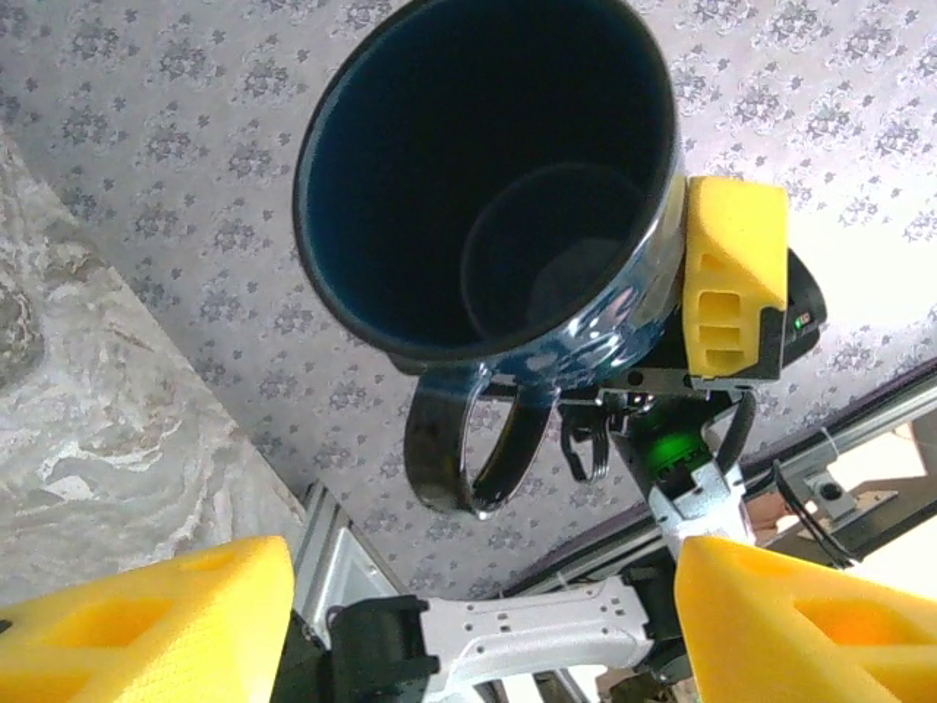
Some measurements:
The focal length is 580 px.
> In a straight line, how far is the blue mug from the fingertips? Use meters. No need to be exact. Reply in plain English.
Measured from the fingertips, the blue mug is 0.12 m away.
